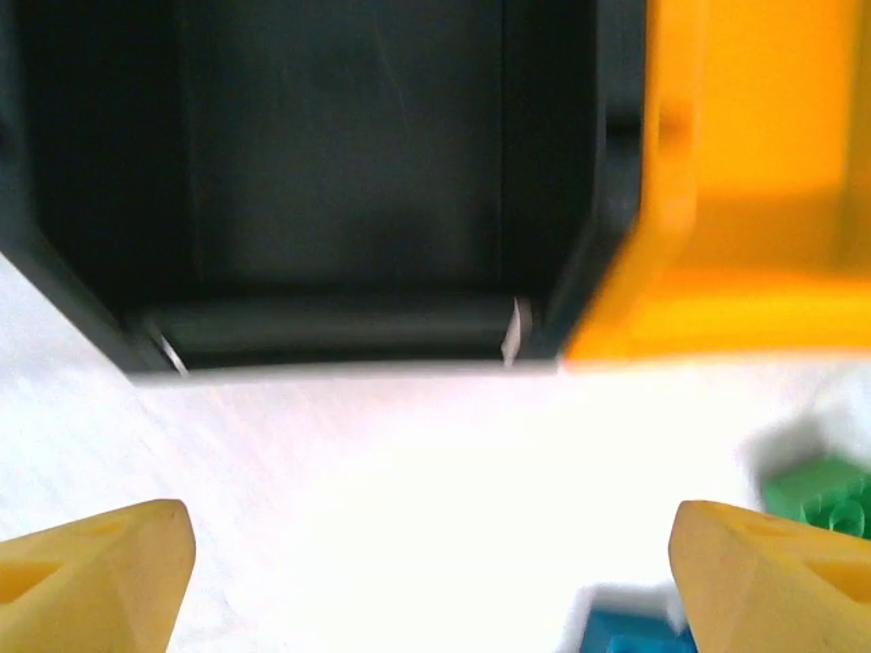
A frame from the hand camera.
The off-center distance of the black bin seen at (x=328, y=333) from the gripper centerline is 1.0 in left.
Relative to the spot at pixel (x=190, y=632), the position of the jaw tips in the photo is higher.
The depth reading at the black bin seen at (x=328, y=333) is 5.4 in.
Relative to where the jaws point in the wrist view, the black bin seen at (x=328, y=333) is 0.4 in up.
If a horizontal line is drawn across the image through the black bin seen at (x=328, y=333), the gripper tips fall below it.
